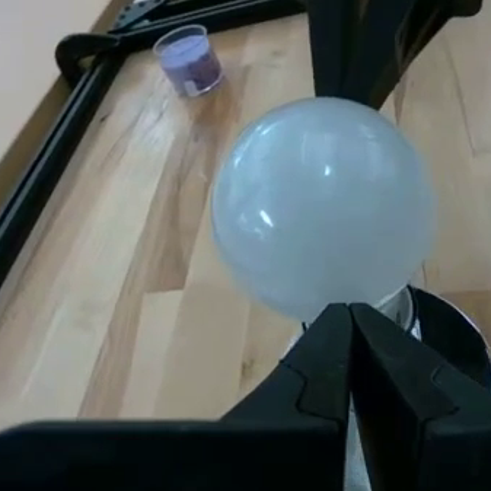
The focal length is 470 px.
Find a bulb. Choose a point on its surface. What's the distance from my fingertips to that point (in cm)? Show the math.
Where the fingertips would meet: pixel (349, 323), depth ~ 11.0 cm
Bulb: pixel (322, 200), depth ~ 12.3 cm
Ahead = object depth - fingertip depth = 12.3 - 11.0 = 1.3 cm
Right of the fingertips ~ -0.6 cm
Down from the fingertips ~ -3.0 cm
Distance = sqrt(ahead**2 + right**2 + down**2) = sqrt(1.3**2 + (-0.6)**2 + (-3.0)**2) = 3.3 cm
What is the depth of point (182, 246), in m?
0.312
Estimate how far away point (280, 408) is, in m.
0.059
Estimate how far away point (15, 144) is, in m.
0.451
